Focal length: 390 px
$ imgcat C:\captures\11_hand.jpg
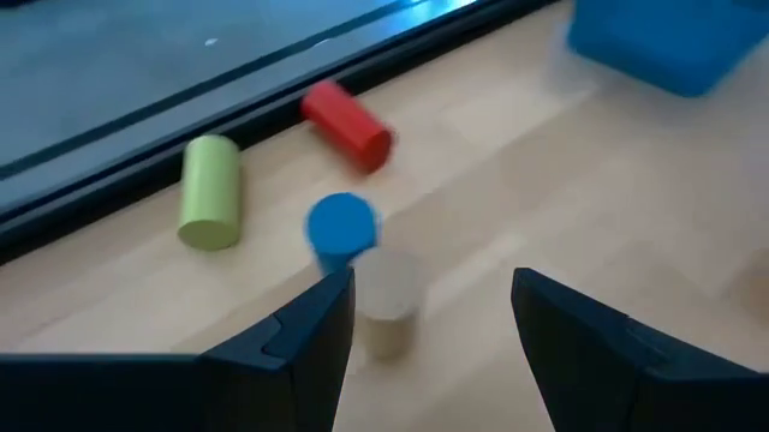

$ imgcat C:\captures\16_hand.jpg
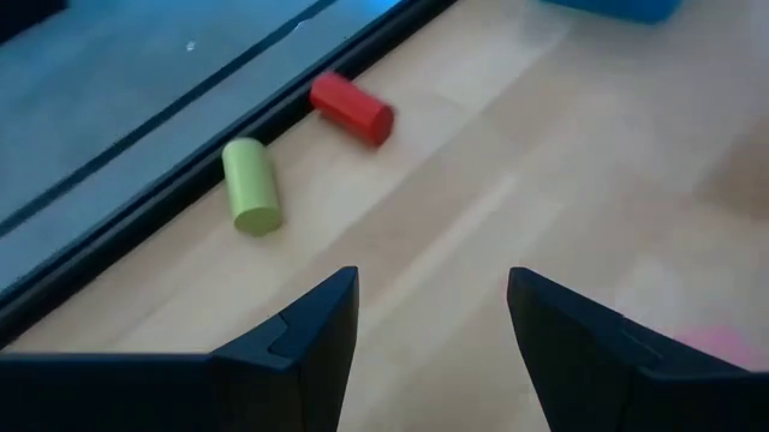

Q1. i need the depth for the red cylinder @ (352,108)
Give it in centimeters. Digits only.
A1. 26.9

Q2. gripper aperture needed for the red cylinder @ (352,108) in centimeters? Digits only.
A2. 3.0

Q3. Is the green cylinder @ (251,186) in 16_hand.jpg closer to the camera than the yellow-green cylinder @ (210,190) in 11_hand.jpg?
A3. nope

